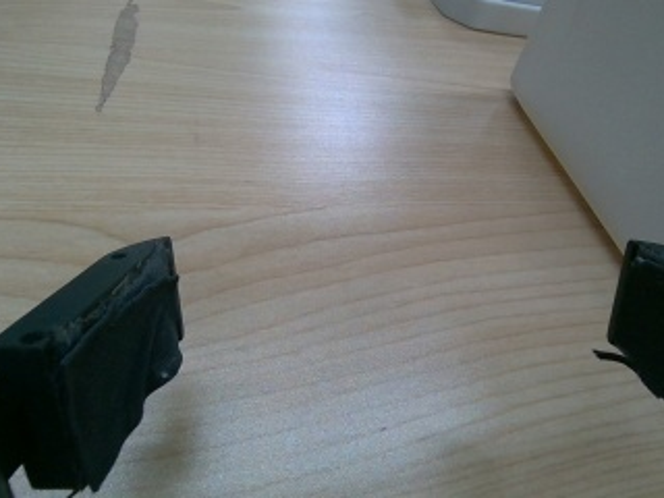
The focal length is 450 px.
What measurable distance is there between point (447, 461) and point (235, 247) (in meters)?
0.11

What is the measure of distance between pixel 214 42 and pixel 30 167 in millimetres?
138

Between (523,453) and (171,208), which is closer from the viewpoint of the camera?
(523,453)

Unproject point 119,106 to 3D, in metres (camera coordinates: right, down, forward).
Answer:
(-0.103, -0.069, 0.221)

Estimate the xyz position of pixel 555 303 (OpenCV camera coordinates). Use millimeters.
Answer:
(93, 23, 184)

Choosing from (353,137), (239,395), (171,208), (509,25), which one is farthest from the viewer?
(509,25)

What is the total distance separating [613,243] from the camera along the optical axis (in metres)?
0.22

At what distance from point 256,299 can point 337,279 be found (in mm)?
32

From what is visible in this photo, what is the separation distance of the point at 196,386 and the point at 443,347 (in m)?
0.09

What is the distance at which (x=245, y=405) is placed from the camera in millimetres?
139

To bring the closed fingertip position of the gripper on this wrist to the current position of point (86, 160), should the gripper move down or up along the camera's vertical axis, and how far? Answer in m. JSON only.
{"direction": "up", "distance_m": 0.045}

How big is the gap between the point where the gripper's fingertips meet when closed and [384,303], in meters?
0.06

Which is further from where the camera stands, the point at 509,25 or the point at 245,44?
the point at 509,25

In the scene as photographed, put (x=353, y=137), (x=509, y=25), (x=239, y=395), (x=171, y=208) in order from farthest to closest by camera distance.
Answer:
(x=509, y=25) > (x=353, y=137) > (x=171, y=208) > (x=239, y=395)

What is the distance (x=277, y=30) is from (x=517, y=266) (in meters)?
0.22

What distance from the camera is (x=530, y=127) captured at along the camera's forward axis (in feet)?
0.90

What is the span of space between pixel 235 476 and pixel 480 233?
0.467 feet

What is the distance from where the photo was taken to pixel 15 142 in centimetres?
19.5

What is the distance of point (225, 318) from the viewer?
0.516ft

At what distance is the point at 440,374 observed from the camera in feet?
0.51

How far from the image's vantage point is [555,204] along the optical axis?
0.23 m

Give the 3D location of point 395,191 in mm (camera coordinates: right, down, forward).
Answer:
(30, -27, 214)

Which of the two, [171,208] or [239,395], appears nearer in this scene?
[239,395]

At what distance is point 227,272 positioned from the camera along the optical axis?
169 millimetres

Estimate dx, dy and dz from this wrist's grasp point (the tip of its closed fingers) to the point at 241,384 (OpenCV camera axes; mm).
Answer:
(-42, 35, 30)

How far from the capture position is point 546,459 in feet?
0.46

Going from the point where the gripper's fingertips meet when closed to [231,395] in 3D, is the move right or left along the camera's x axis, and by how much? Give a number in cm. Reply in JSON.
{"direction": "left", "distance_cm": 4.5}
